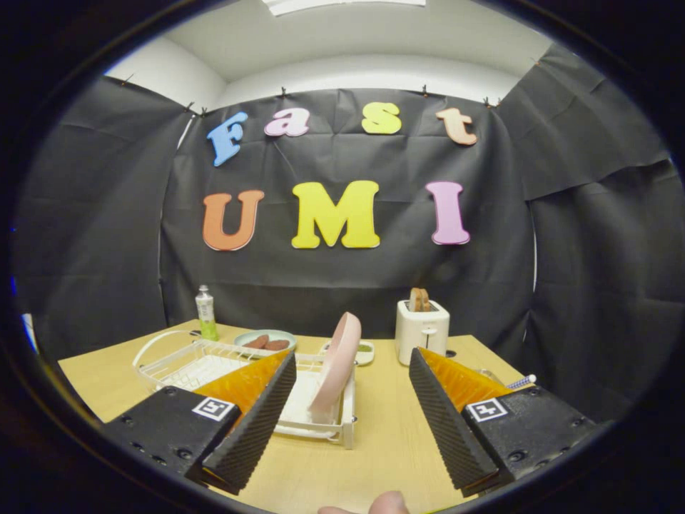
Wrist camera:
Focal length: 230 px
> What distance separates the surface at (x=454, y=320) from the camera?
roughly 32.9 in
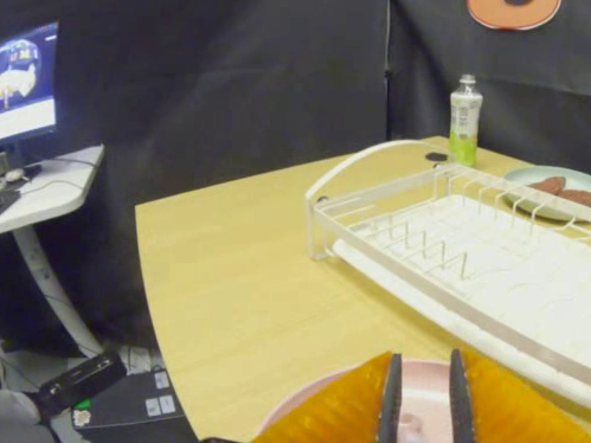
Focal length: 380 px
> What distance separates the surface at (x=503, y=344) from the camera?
roughly 9.2 in
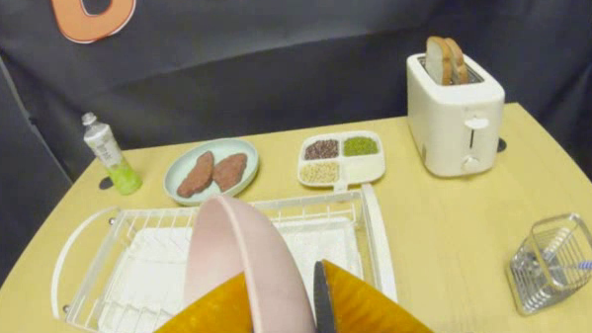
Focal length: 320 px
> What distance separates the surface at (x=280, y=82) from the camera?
roughly 29.7 in
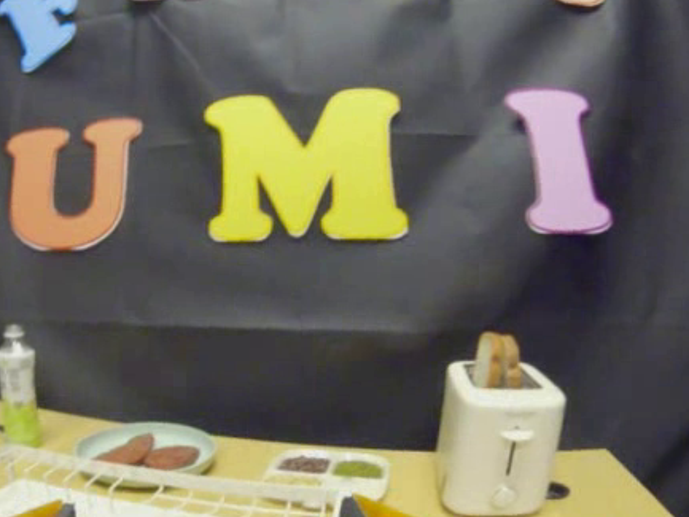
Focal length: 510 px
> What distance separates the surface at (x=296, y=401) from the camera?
roughly 33.9 in
